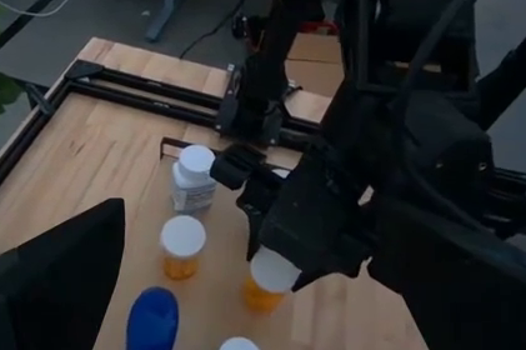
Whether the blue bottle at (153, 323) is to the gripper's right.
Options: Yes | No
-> No
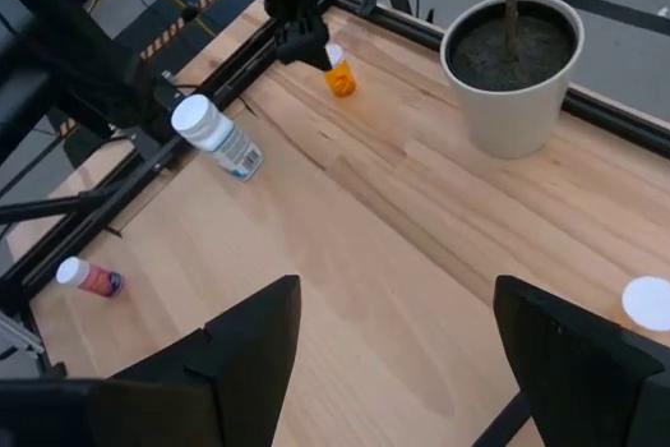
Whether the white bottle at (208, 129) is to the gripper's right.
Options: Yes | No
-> No
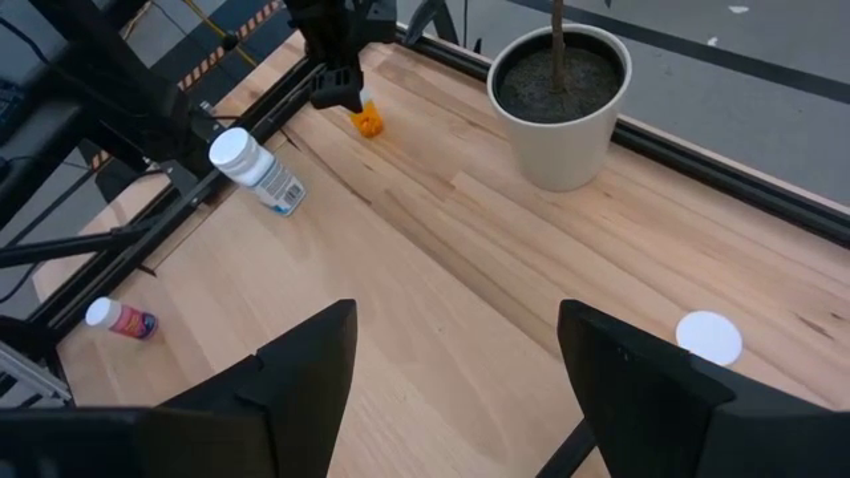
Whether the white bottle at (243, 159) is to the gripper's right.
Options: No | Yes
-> No
